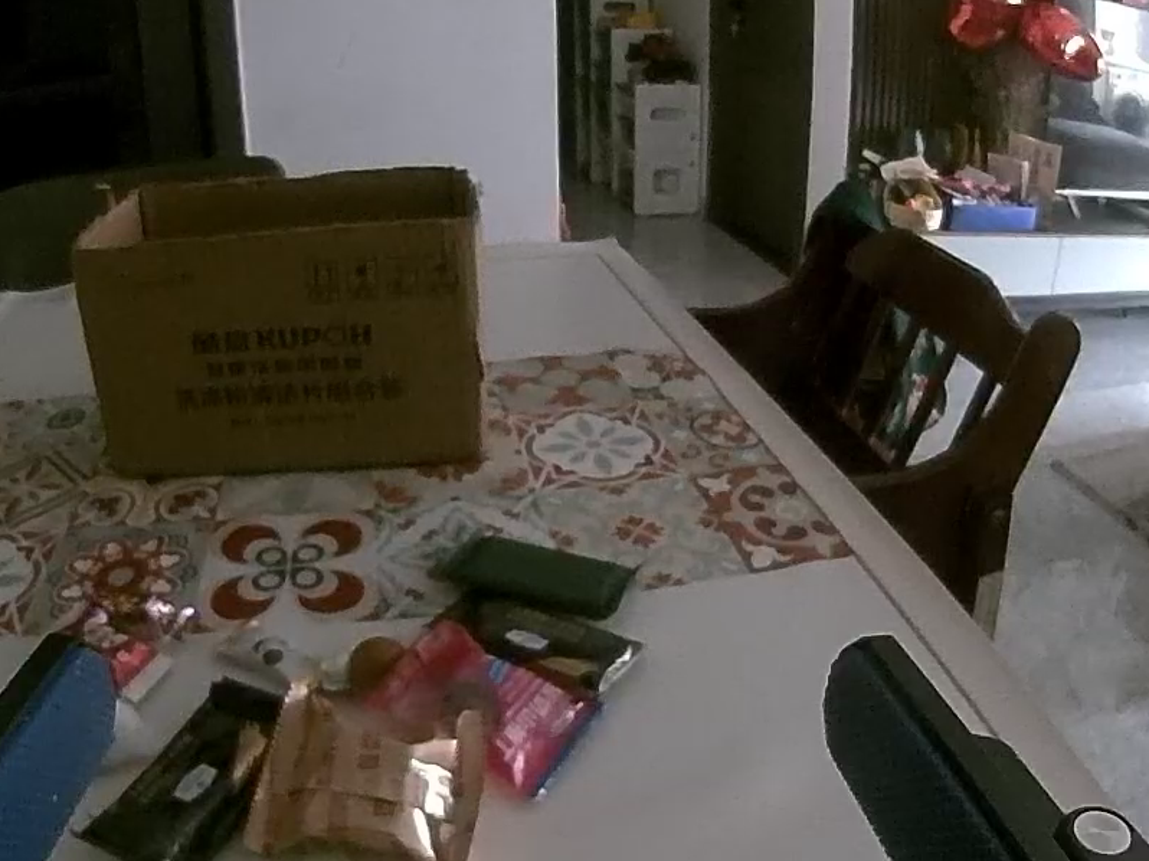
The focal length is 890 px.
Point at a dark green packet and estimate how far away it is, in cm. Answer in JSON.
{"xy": [493, 566], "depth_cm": 41.4}
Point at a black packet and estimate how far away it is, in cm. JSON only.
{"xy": [180, 807], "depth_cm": 27.2}
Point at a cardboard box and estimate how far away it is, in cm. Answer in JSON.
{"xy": [268, 326], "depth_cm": 47.7}
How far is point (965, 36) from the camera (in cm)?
227.7
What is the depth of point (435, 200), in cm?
59.6
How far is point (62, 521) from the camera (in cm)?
47.6
